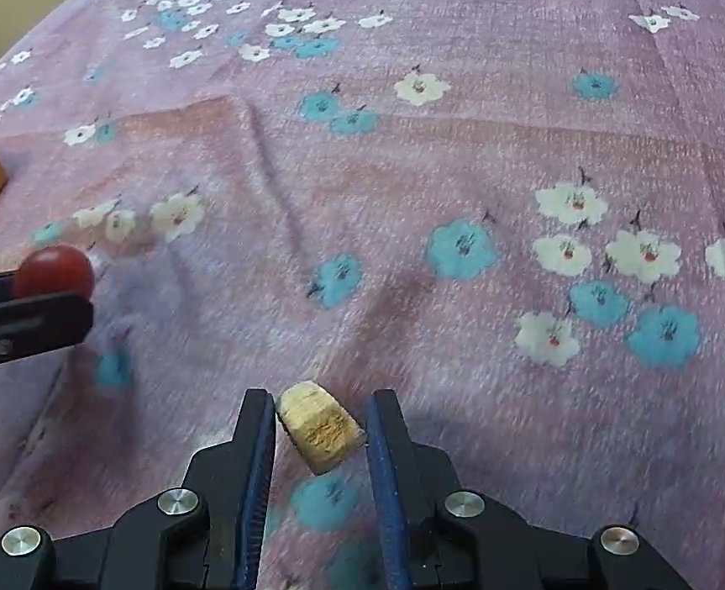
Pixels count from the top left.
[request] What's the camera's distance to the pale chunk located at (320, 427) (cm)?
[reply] 11.5
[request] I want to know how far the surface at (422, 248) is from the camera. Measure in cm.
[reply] 18.1
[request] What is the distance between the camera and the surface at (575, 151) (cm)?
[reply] 19.6
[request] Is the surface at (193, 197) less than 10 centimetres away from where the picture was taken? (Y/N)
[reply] N
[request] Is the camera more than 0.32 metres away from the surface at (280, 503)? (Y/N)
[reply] N
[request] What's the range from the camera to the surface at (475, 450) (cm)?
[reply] 13.9
